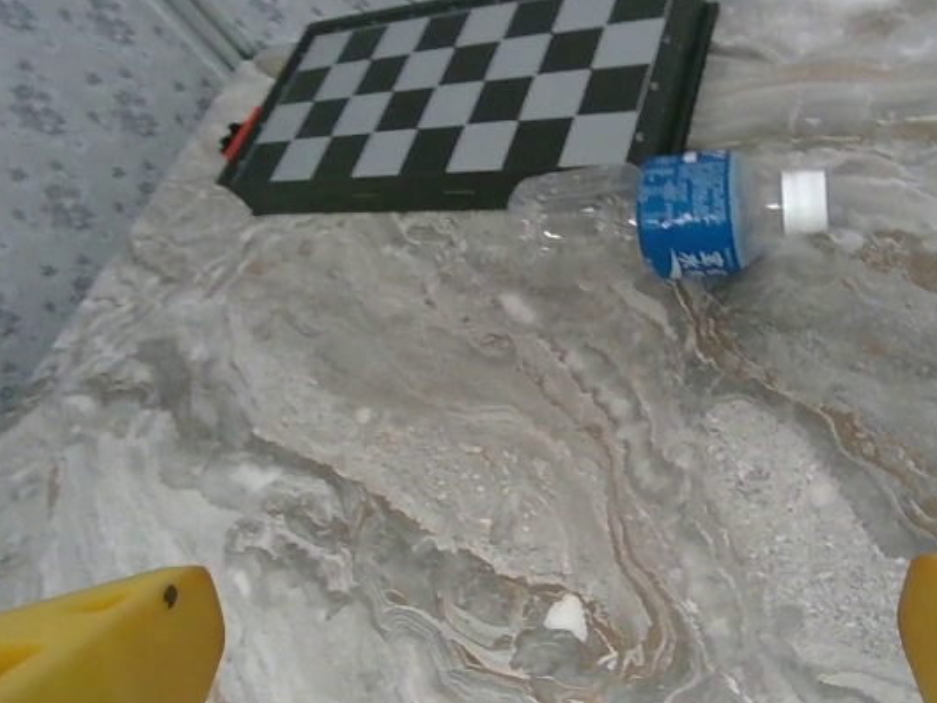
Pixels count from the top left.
(1) False or true: the white cap at (801, 186) is not smaller than the checkerboard at (441, 103) in real life?
Solution: False.
(2) If the white cap at (801, 186) were pushed a little toward the right edge of the frame, would it get farther from the centre?
Solution: Yes.
(3) Hooking the white cap at (801, 186) and towing it leftward across the picture would take it which way, away from the centre or toward the centre?
Solution: Toward the centre.
